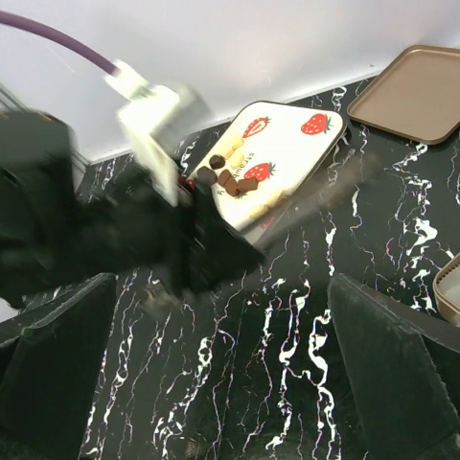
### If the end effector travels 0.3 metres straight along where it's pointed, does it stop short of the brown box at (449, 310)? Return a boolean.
false

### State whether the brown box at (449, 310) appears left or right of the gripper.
right

